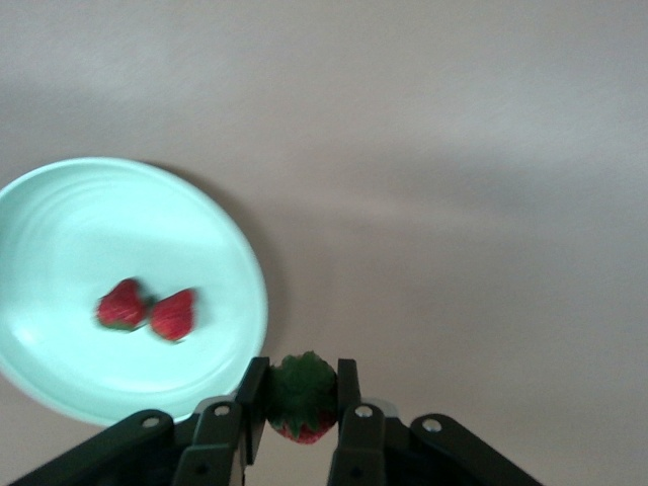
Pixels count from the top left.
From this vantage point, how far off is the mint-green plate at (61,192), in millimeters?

Maybe 257 millimeters.

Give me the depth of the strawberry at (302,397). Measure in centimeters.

Close to 14.2 centimeters.

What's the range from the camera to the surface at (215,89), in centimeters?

About 25.1 centimeters.

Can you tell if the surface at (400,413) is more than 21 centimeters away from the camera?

Yes.

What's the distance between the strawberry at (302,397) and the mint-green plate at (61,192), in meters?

Just about 0.222 meters.

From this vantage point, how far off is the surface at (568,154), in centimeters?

The camera is 27.0 centimeters from the surface at (568,154).

